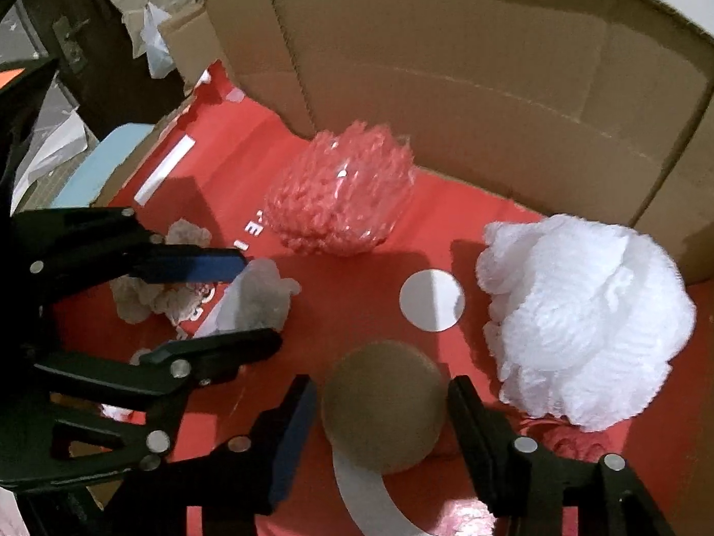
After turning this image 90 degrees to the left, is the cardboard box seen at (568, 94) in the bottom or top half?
top

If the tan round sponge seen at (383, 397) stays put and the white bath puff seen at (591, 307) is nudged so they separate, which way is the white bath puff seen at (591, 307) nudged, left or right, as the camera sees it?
right

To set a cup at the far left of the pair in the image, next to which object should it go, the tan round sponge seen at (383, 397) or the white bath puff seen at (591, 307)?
the tan round sponge

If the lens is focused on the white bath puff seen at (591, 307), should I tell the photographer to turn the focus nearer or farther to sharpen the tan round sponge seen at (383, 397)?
farther

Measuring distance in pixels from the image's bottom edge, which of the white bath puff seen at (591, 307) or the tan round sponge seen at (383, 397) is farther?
the white bath puff

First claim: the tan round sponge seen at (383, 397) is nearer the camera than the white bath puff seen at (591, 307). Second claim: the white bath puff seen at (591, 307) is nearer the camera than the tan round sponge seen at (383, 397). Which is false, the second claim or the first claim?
the first claim

